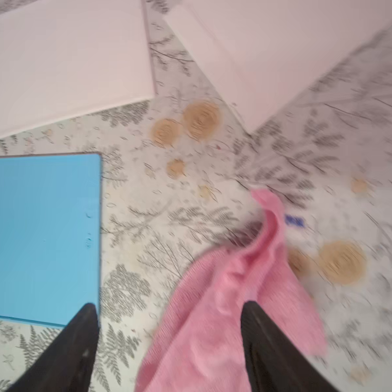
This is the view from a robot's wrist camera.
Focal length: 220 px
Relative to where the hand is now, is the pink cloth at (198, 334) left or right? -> right
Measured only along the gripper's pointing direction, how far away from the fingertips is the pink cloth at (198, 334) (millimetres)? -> 71 millimeters
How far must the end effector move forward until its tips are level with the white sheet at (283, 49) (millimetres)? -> 190 millimeters
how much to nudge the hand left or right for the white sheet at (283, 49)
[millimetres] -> 111 millimeters right
